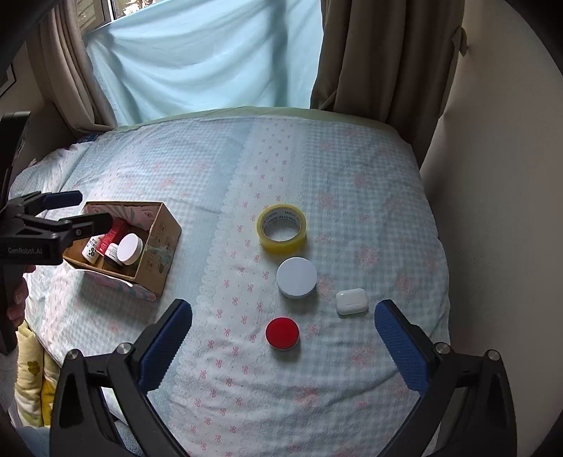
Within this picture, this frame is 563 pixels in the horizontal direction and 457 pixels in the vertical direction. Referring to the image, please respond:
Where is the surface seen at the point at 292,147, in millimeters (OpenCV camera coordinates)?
(29, -267, 574)

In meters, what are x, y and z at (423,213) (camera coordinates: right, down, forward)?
(0.362, -0.071, 0.465)

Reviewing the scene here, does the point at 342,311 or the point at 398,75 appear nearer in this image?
the point at 342,311

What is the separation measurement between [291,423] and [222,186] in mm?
531

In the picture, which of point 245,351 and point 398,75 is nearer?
point 245,351

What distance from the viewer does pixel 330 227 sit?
1.459ft

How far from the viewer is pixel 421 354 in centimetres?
6.3

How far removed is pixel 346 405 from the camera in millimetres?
269

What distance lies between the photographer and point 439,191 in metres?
0.611

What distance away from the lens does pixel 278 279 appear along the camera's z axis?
0.360m

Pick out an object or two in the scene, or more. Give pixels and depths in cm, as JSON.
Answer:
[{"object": "white-lidded jar", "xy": [129, 249], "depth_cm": 37.8}, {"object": "red-lidded jar", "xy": [282, 333], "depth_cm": 31.6}, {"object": "pale blue-lidded jar", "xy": [296, 278], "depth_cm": 36.0}, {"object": "open cardboard box", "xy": [160, 243], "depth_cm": 38.0}, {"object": "bedspread", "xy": [218, 169], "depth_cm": 54.5}, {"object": "yellow tape roll", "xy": [282, 227], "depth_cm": 45.2}]

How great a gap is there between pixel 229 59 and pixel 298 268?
0.949 meters

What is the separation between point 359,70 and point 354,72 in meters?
0.022

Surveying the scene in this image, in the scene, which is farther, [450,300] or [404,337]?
[450,300]

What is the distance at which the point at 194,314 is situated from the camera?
1.210 feet

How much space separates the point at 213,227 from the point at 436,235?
1.748ft

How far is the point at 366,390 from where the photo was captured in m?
0.279

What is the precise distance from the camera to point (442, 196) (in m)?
0.594
